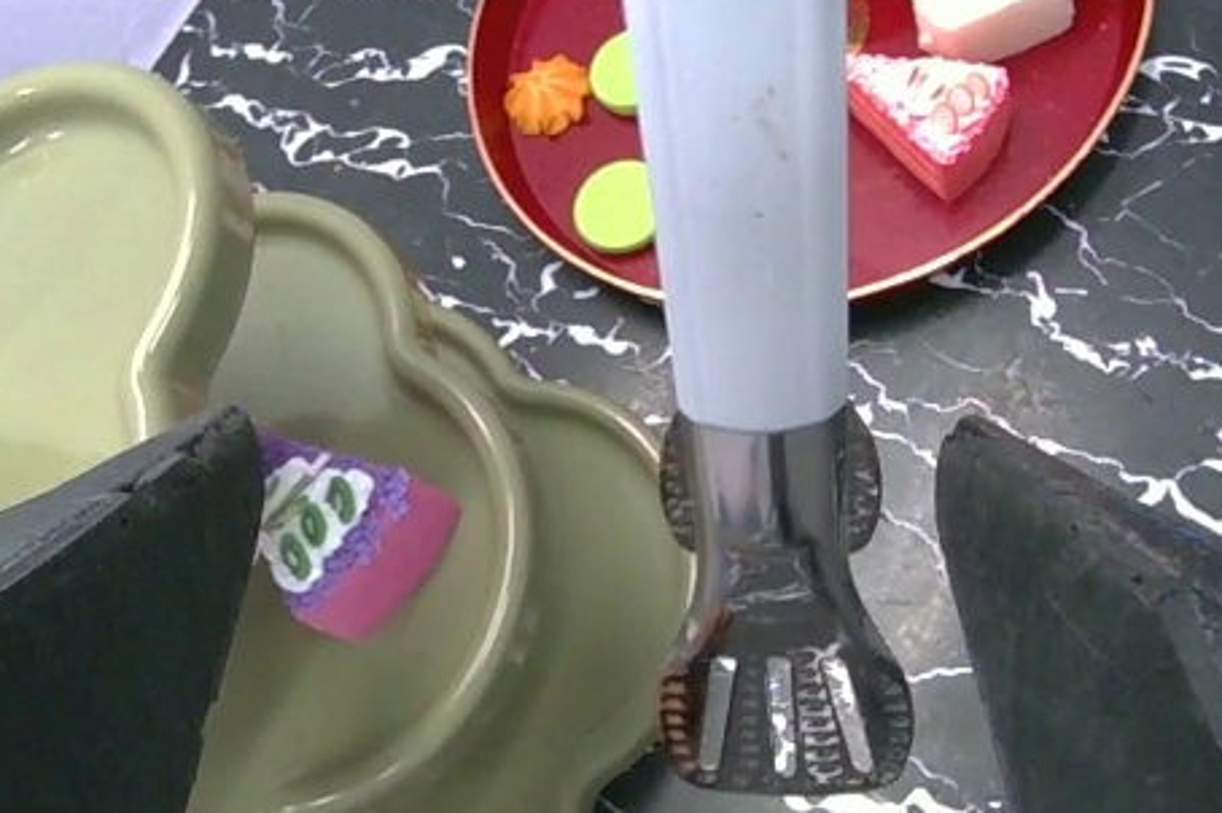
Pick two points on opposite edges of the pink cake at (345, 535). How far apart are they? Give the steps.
Actual size ~ 4.8 cm
Edges: (320, 629), (366, 460)
Size in pixels = sqrt((366 - 320)**2 + (629 - 460)**2) = 175 px
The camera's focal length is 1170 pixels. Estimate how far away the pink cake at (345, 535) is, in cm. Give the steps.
Distance = focal length * actual size / size in pixels = 1170 * 4.8 / 175 = 32.1 cm
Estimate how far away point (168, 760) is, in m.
0.121
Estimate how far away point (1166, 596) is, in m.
0.090
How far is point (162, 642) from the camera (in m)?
0.119
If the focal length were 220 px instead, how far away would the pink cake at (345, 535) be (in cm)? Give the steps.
Distance = focal length * actual size / size in pixels = 220 * 4.8 / 175 = 6.0 cm
